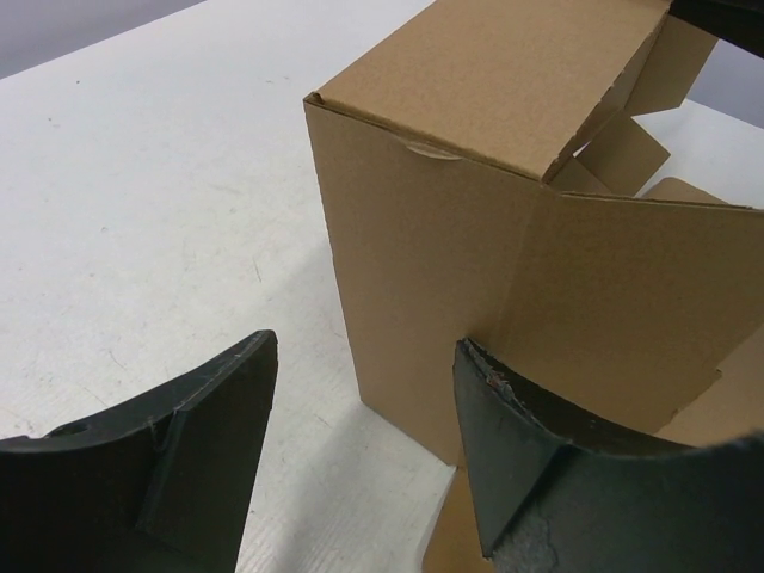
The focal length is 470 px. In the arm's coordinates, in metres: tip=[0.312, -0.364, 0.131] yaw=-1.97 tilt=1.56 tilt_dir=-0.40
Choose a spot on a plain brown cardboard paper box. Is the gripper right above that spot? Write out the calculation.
Plain brown cardboard paper box: pixel (484, 232)
Where the gripper would land: (351, 465)
Offset right in the picture ≈ 0.028 m
Offset up in the picture ≈ 0.006 m
Picture right, in the arm's axes = (cos(yaw), sin(yaw)) = (cos(-1.97), sin(-1.97)) = (-0.389, -0.921)
Picture up, in the arm's axes = (-sin(yaw), cos(yaw)) = (0.921, -0.389)
Move = offset right · picture right + offset up · picture up = 0.028 · (-0.389, -0.921) + 0.006 · (0.921, -0.389) = (-0.005, -0.028) m
Target = tip + move = (0.312, -0.364) + (-0.005, -0.028) = (0.307, -0.392) m
Distance to move = √((-0.005)² + (-0.028)²) = 0.028 m
Lined up (within 0.02 m)? 0.028 ≥ 0.02, so no
